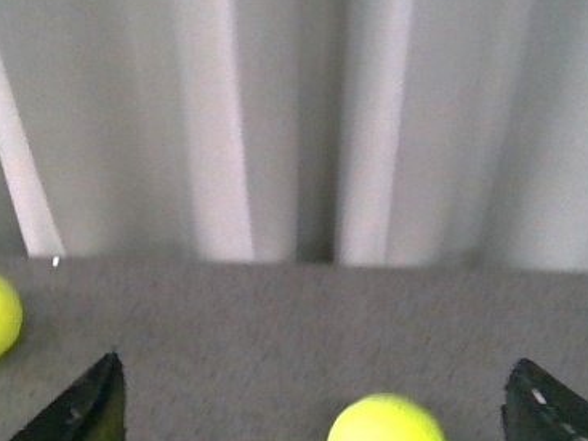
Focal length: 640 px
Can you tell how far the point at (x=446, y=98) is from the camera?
~0.462 metres

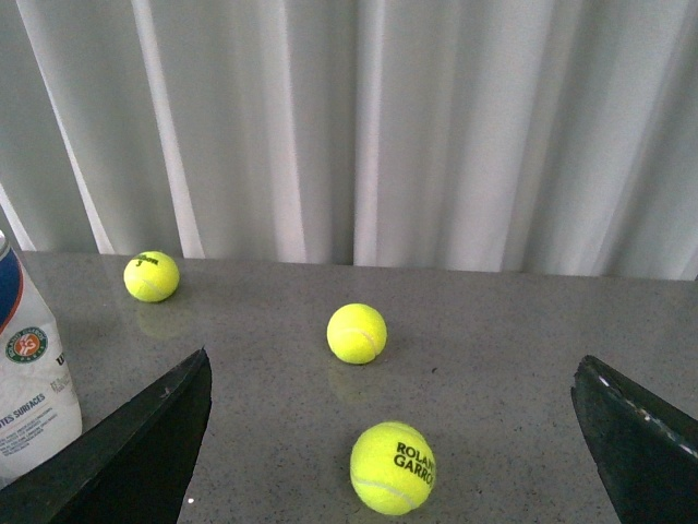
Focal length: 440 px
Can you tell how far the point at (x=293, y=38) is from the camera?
~0.516 metres

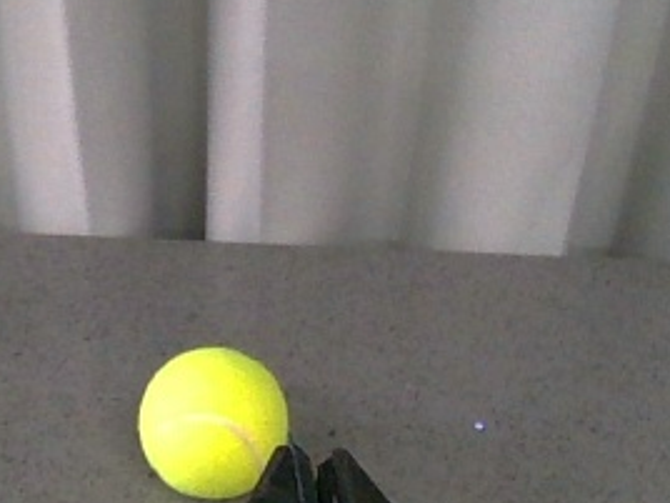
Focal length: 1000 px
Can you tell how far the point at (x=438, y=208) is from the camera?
~0.668 metres

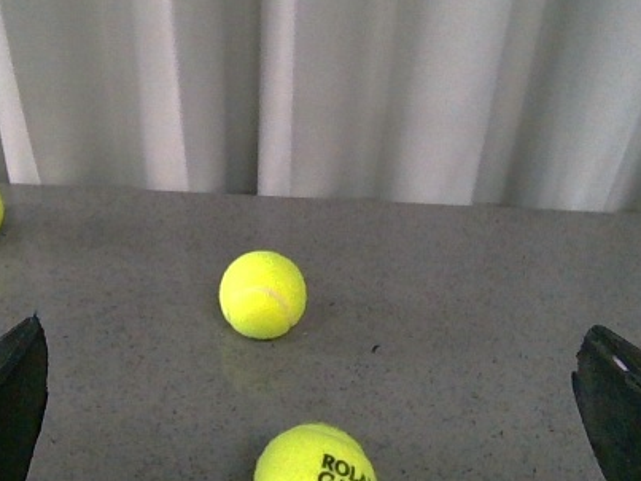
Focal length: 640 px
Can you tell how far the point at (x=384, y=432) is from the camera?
~0.437 metres

